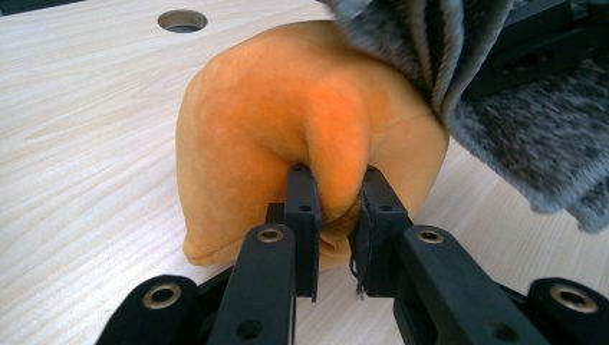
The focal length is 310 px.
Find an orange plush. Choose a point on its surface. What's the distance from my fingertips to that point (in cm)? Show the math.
Where the fingertips would meet: pixel (332, 190), depth ≈ 11.2 cm
Orange plush: pixel (295, 101), depth ≈ 10.7 cm
Forward = object depth - fingertip depth = 10.7 - 11.2 = -0.5 cm
Right of the fingertips ≈ -1.3 cm
Down from the fingertips ≈ -3.1 cm
Straight-line distance = √(forward² + right² + down²) = √((-0.5)² + (-1.3)² + (-3.1)²) = 3.4 cm
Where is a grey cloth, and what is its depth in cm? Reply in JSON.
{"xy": [533, 130], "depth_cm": 10.6}
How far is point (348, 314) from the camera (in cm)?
16.6
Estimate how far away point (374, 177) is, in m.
0.095
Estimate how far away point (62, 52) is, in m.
0.270
